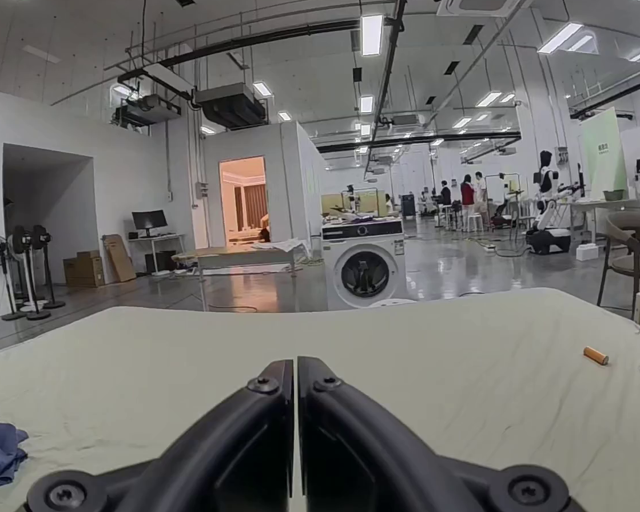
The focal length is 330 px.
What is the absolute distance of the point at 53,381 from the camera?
2.100ft

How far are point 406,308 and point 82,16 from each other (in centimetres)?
745.5

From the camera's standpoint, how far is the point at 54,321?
2876 millimetres

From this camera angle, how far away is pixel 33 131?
339.0 centimetres

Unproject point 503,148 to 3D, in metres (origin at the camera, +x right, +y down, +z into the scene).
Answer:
(5.042, -2.776, 7.631)

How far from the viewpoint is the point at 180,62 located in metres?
4.339

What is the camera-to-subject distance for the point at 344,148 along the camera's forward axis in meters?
8.187

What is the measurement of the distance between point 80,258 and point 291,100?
268.17 inches

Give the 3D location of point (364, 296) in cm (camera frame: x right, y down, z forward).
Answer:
(33.0, 30.6, 241.9)

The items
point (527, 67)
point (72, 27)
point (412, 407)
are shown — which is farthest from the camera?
point (527, 67)

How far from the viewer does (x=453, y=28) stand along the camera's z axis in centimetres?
637.8

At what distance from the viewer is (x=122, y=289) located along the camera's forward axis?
184.33 inches

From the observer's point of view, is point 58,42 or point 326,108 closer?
point 58,42

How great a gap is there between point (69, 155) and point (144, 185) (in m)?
2.011

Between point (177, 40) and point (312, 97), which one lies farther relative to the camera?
point (312, 97)

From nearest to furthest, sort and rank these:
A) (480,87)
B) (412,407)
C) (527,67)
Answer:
(412,407)
(527,67)
(480,87)

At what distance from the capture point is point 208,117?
6.117 meters

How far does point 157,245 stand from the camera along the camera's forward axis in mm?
6206

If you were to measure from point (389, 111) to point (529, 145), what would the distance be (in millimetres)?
3982

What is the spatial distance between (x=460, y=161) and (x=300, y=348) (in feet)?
28.364

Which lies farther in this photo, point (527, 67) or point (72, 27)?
point (527, 67)

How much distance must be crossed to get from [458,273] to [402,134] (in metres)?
5.537

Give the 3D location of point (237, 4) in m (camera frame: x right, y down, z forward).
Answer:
(-1.592, -4.981, 5.011)
